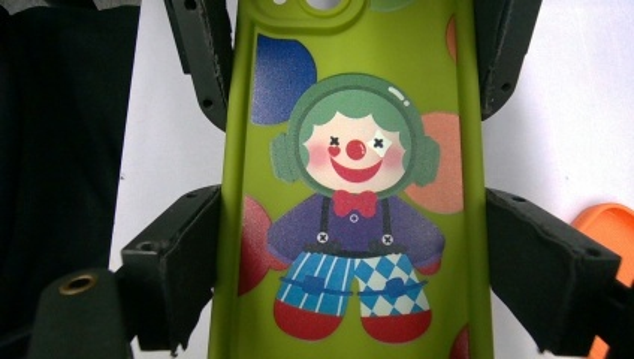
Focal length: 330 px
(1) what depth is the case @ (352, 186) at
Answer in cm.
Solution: 8.1 cm
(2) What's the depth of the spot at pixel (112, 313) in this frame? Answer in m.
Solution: 0.049 m
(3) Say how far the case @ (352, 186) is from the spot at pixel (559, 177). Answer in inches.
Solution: 6.9 in
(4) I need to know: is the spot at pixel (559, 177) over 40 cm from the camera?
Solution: no
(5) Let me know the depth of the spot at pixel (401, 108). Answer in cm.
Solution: 8.4 cm
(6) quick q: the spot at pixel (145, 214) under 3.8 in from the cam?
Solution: no
